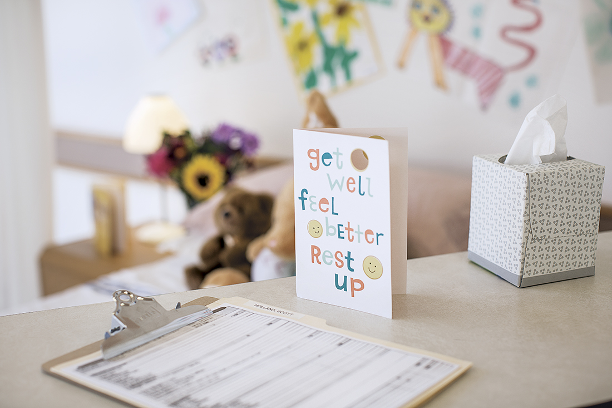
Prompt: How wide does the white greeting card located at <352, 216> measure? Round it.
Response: Something like 11 cm.

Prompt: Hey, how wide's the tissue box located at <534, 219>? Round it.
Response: Somewhere near 13 cm.

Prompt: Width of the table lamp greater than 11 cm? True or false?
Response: True

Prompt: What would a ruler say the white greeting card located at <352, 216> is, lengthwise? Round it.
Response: Looks like 18 cm.

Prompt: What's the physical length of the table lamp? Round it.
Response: Probably 42 cm.

